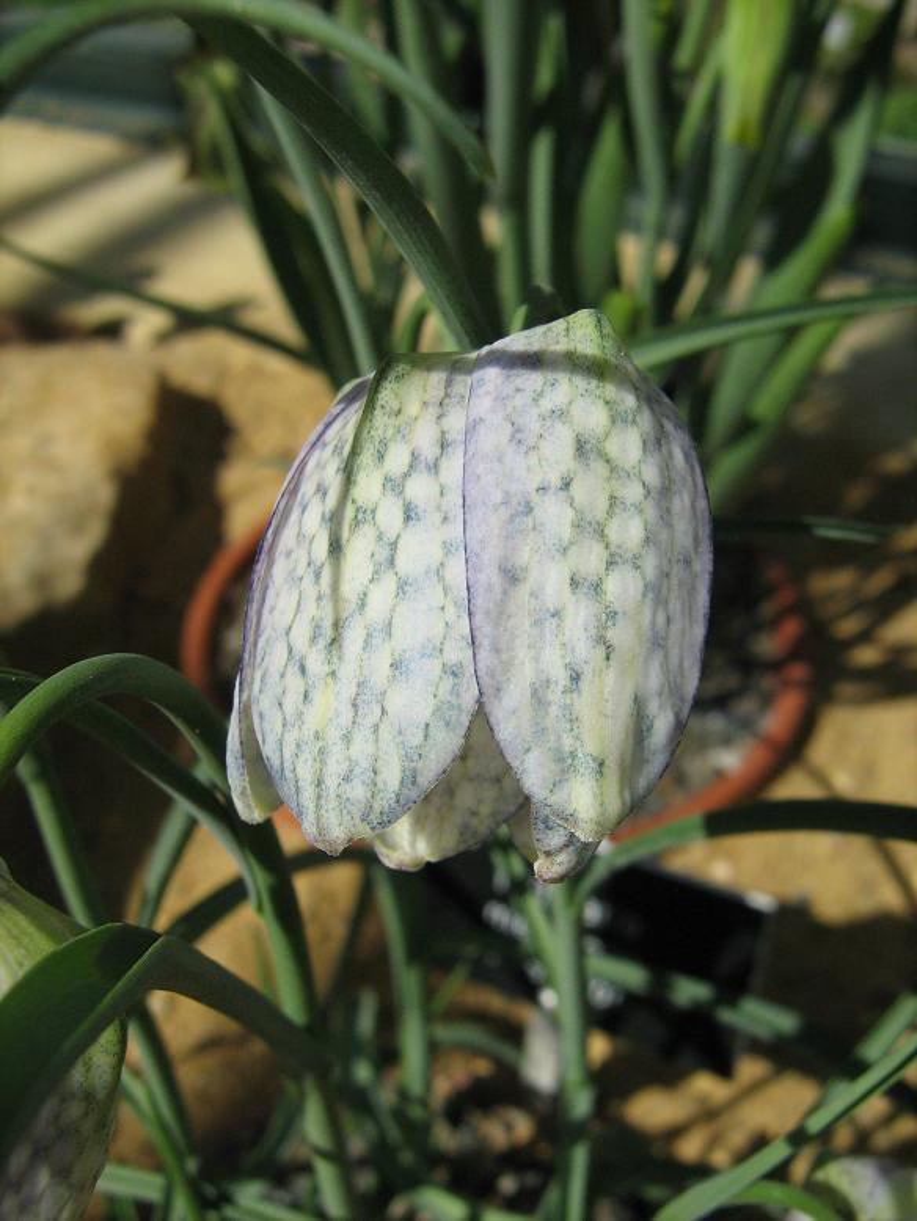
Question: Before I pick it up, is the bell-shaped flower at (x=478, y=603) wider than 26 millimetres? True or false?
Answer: true

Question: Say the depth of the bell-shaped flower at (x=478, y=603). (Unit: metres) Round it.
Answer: 0.16 metres

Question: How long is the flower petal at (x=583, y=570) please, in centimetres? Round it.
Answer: 4 centimetres

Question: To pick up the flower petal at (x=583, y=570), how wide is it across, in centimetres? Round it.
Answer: 2 centimetres

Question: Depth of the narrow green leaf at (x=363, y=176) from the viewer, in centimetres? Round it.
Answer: 16 centimetres

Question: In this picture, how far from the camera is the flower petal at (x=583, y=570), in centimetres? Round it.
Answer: 16 centimetres

